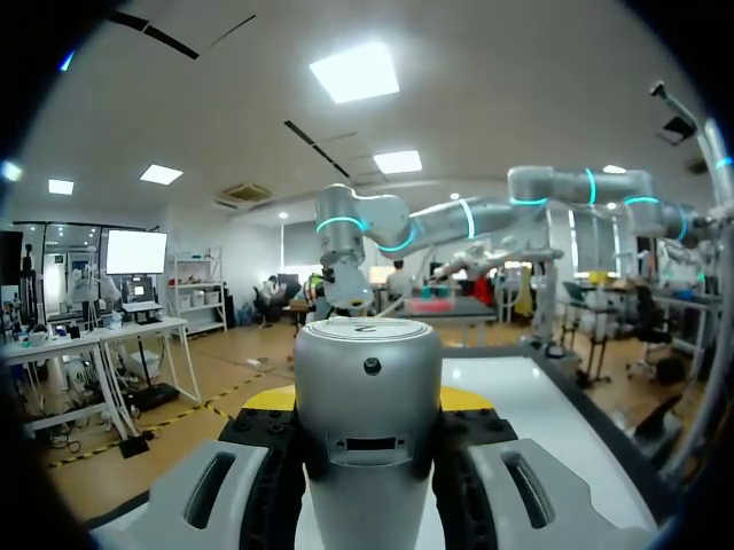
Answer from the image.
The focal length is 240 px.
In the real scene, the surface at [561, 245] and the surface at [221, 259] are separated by 6.95 m, point to point.
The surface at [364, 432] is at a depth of 0.06 m.
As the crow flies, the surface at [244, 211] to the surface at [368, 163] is 3.06 m.
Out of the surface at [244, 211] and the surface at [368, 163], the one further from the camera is the surface at [244, 211].
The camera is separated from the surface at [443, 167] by 3.29 m.
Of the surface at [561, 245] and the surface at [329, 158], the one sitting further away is the surface at [561, 245].
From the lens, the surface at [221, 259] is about 4.29 m away.
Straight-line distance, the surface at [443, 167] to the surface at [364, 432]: 3.84 m.
